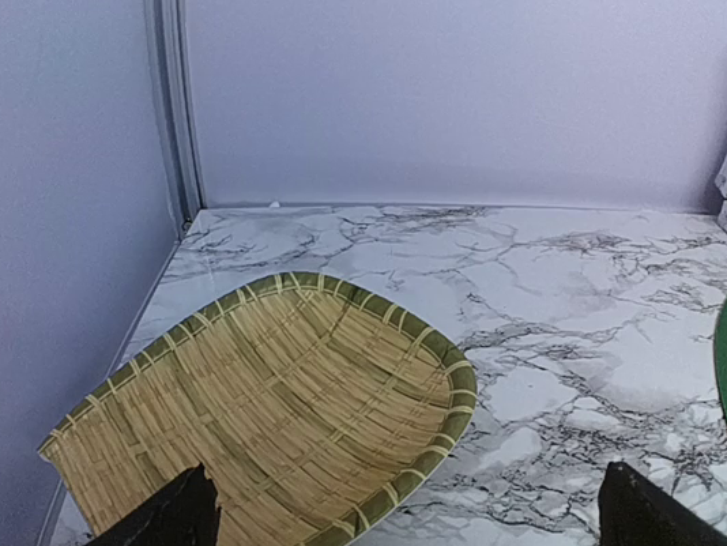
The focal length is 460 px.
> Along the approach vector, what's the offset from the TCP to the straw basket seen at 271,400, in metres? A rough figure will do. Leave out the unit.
0.13
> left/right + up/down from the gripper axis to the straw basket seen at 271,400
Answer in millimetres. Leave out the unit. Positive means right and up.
-75, -87
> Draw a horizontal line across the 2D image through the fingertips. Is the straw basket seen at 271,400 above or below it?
above
